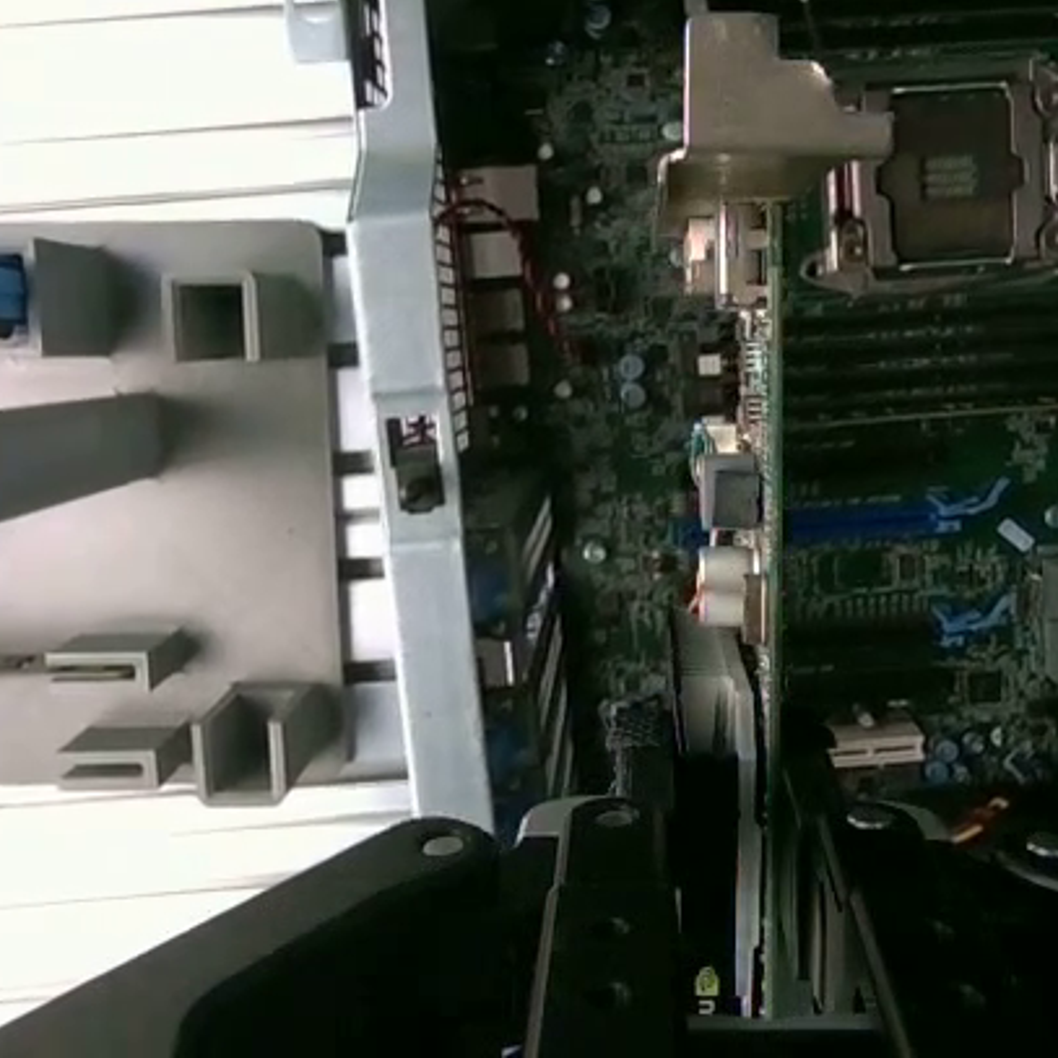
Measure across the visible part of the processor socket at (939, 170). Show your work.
True size ≈ 6.8 cm
Opposite edges: (929, 85), (953, 286)
Apparent size = sqrt((953 - 929)^2 + (286 - 85)^2) = 202 px
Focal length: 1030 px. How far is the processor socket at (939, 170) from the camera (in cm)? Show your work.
Depth = focal length * true size / apparent size = 1030 * 6.8 / 202 = 34.7 cm
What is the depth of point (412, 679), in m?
0.212
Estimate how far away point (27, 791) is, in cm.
38.8
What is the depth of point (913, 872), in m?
0.097
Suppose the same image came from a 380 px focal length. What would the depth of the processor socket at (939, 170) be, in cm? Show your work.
Depth = focal length * true size / apparent size = 380 * 6.8 / 202 = 12.8 cm
